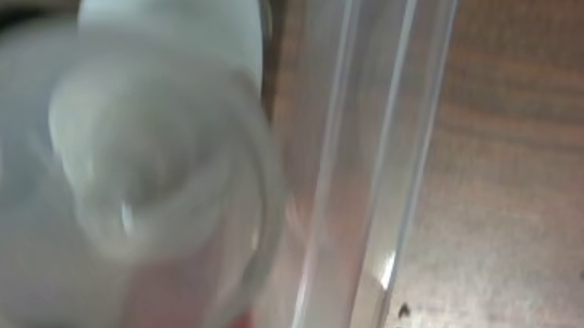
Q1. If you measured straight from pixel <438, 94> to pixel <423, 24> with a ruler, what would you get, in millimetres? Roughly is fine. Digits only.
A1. 25

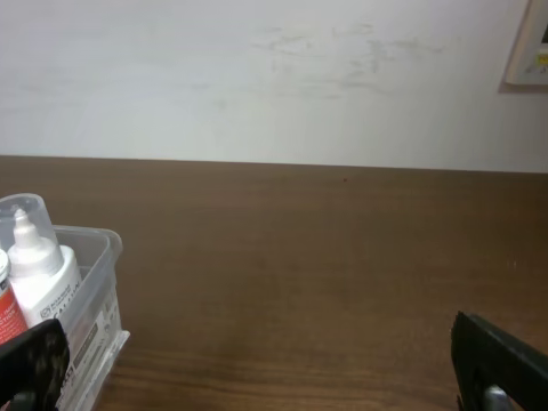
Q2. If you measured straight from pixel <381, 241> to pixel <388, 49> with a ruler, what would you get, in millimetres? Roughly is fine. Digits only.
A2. 289

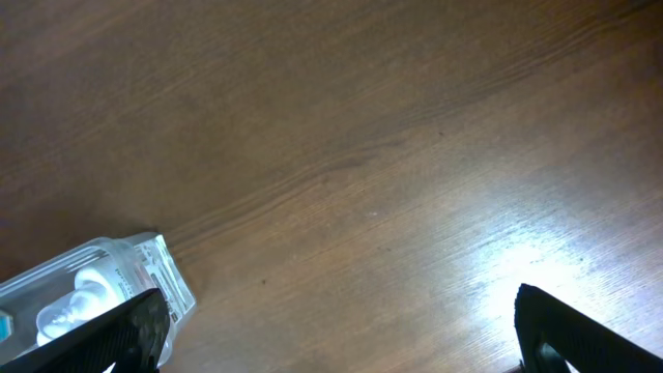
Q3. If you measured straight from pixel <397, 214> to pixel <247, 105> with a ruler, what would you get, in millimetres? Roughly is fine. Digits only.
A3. 215

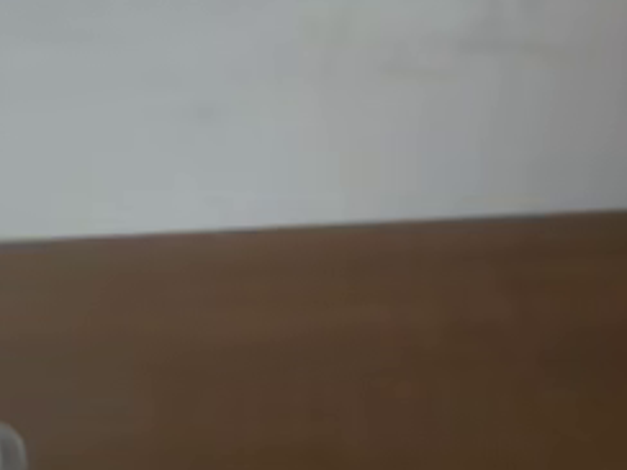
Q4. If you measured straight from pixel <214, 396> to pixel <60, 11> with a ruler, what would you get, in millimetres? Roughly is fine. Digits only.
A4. 304

